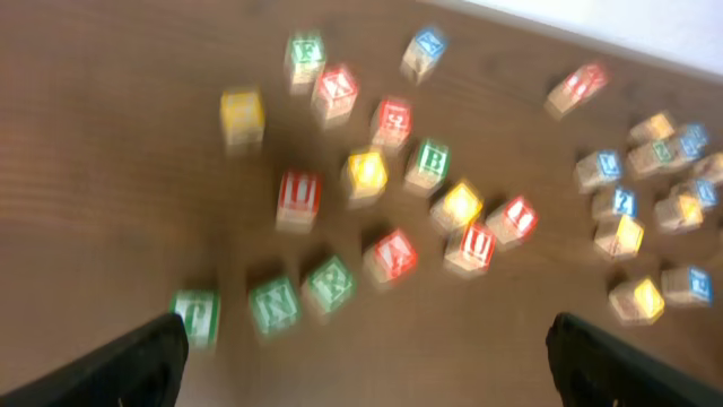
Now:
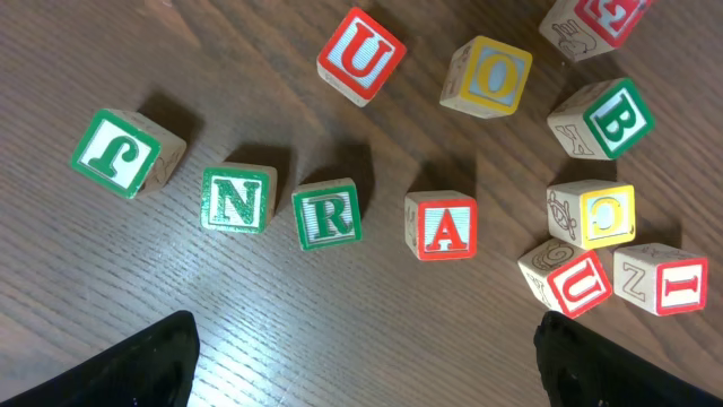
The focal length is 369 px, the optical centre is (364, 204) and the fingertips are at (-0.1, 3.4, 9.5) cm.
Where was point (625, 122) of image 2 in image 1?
[437, 158]
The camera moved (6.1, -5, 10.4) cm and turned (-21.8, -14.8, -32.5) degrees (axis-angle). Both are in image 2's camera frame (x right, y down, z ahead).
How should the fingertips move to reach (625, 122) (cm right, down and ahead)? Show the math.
Same point in image 1: (437, 158)
Lens distortion: small
Without the rotation = (437, 158) rotated by (21.8, 14.8, 32.5) degrees = (615, 86)
Shift in y = 86 - 122 = -36 px
Pixels from centre = 86 - 204 = -118 px
Depth = (focal length * move down - pixels from centre * move ahead) / shift = (369 * (-5) - (-118) * 10.4) / (-36) = (-1845 - (-1227.2)) / (-36) = -617.8 / (-36) = 17.2 cm
Right of the camera: about 12.3 cm
Down from the camera: about -3.9 cm
Offset = (right, down, depth) - fingertips = (12.3, -3.9, 17.2) - (-0.1, 3.4, 9.5) = (12.4, -7.3, 7.7) cm
Would the fingertips close on that exact spot? no
